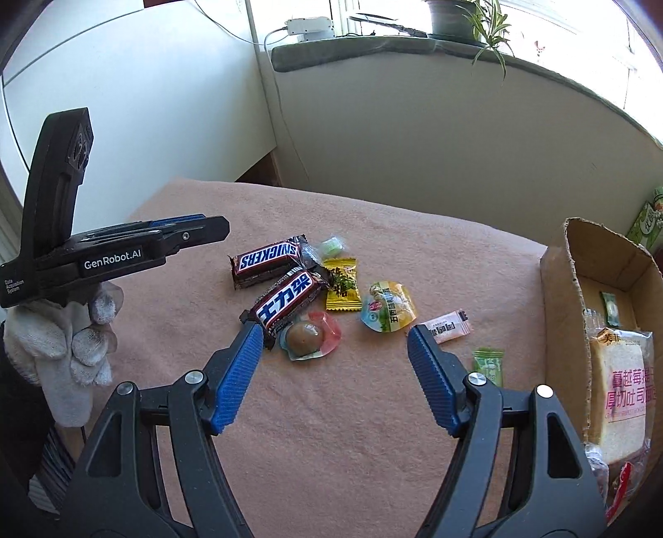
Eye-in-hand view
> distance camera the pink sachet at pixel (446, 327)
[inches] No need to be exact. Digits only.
7
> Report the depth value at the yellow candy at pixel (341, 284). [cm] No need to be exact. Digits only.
21
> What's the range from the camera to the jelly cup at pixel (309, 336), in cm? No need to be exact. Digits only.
17
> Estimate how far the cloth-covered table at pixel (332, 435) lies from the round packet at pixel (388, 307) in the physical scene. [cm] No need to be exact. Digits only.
10
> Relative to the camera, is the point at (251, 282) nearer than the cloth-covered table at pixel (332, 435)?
Nope.
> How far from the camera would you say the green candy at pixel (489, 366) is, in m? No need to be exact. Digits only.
0.14
